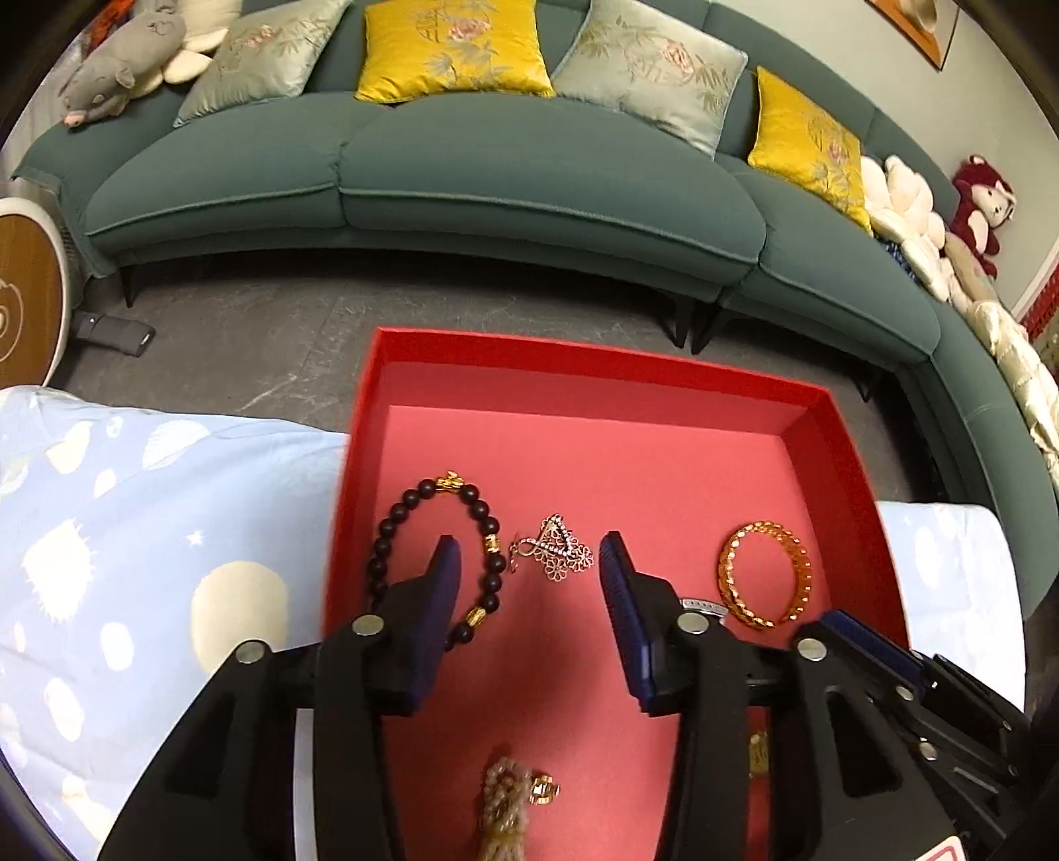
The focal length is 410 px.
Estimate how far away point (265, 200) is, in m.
0.460
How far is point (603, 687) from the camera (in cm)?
13.9
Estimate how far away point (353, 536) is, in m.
0.122
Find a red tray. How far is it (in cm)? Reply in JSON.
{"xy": [596, 371], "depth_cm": 17.6}
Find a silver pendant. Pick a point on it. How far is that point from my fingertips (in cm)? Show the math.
Where the fingertips would meet: at (531, 552), depth ≈ 13.1 cm
Silver pendant: at (555, 549), depth ≈ 16.6 cm
Forward = object depth - fingertip depth = 16.6 - 13.1 = 3.5 cm
Right of the fingertips ≈ 1.0 cm
Down from the fingertips ≈ 0.8 cm
Straight-line distance = √(forward² + right² + down²) = √(3.5² + 1.0² + 0.8²) = 3.7 cm
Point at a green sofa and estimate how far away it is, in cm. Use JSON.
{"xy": [423, 165], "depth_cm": 47.4}
